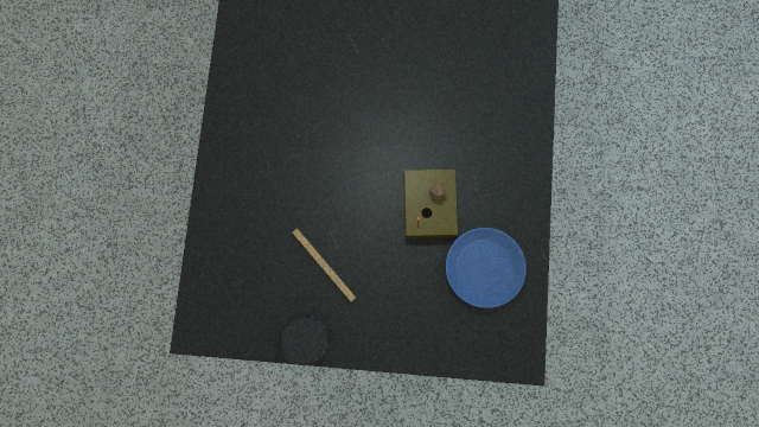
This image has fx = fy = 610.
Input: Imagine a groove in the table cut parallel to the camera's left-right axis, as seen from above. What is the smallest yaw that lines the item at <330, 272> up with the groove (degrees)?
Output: 49
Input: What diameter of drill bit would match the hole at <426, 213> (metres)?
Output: 0.020
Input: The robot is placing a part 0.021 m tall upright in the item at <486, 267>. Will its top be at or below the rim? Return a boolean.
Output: false
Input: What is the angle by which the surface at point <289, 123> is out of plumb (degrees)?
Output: 90
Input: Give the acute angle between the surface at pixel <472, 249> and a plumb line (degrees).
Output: 89
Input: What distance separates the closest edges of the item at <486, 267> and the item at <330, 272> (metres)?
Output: 0.170
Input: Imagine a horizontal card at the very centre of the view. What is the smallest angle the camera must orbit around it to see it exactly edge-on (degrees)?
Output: 80
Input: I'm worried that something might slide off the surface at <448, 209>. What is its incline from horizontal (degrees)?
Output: 0
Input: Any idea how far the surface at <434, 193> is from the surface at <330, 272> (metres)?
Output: 0.239
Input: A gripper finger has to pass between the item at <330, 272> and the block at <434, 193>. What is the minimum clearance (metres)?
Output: 0.141
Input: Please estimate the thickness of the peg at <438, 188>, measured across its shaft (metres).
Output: 0.026
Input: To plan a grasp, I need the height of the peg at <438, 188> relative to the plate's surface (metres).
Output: 0.031
